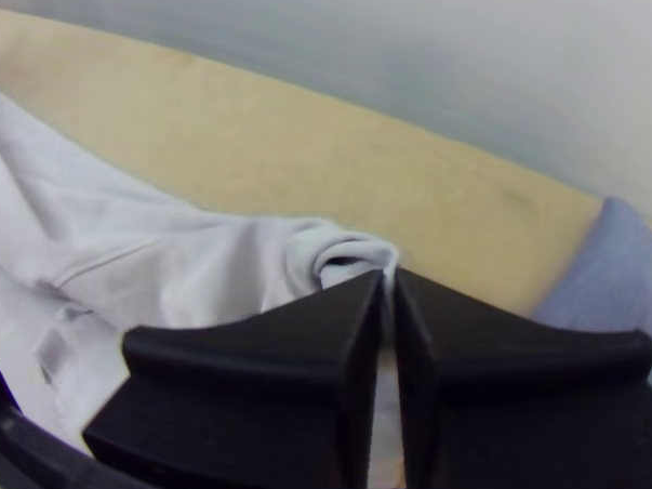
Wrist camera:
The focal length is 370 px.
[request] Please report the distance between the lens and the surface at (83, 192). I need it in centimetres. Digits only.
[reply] 18.1
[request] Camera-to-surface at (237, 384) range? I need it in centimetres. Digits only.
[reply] 4.2
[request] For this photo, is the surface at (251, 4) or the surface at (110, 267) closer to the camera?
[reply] surface at (110, 267)
